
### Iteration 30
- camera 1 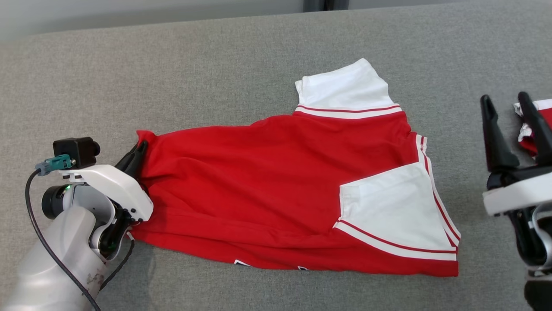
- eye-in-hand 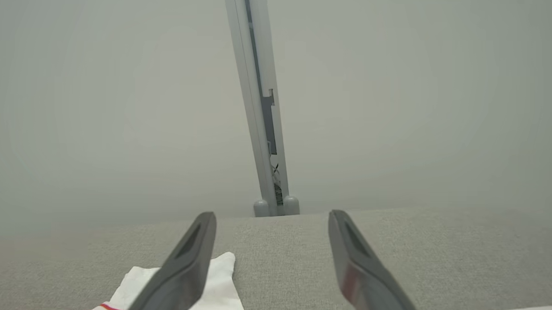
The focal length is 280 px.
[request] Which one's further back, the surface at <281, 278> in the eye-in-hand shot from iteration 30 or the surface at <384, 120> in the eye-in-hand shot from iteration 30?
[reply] The surface at <384, 120> in the eye-in-hand shot from iteration 30
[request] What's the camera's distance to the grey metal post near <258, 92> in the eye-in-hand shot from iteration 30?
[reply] ~62.6 centimetres

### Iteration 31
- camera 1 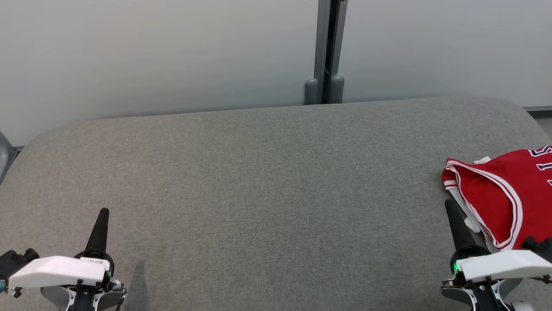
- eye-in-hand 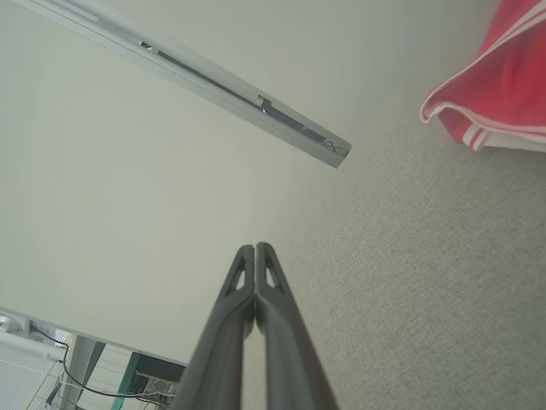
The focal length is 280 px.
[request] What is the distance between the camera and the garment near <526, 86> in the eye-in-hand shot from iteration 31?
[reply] ~16.7 centimetres
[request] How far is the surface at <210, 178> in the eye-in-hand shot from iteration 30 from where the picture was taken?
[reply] ~68.6 centimetres
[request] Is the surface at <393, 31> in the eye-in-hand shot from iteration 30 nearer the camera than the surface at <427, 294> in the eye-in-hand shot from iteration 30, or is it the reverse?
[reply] The surface at <427, 294> in the eye-in-hand shot from iteration 30
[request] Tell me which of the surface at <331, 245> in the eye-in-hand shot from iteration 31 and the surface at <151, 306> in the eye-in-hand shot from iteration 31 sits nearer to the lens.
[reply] The surface at <331, 245> in the eye-in-hand shot from iteration 31
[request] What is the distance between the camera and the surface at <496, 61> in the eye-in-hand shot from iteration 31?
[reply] ~17.8 centimetres
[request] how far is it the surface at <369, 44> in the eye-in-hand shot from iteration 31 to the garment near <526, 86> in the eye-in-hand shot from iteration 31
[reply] ~53.2 centimetres
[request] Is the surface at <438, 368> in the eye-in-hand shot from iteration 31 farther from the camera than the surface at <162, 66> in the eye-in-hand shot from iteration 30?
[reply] No
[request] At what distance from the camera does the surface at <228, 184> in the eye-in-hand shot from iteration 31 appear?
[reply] ~75.6 centimetres
